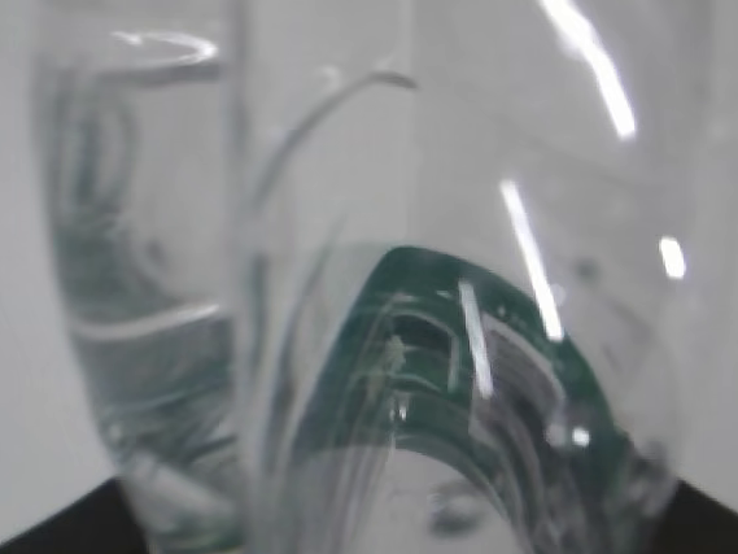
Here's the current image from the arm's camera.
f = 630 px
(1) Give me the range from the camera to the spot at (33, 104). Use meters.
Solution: The distance between the lens and the spot at (33, 104) is 0.365 m.
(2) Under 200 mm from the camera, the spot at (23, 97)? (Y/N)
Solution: N
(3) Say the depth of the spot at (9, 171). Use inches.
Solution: The spot at (9, 171) lies at roughly 13.9 in from the camera.
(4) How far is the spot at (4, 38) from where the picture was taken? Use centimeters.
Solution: The spot at (4, 38) is at a depth of 33.6 cm.
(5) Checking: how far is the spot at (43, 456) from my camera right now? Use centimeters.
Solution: Seen from the camera, the spot at (43, 456) lies at a depth of 41.4 cm.
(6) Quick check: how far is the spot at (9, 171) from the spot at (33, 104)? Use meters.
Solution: Going straight from the spot at (9, 171) to the spot at (33, 104) covers 0.042 m.
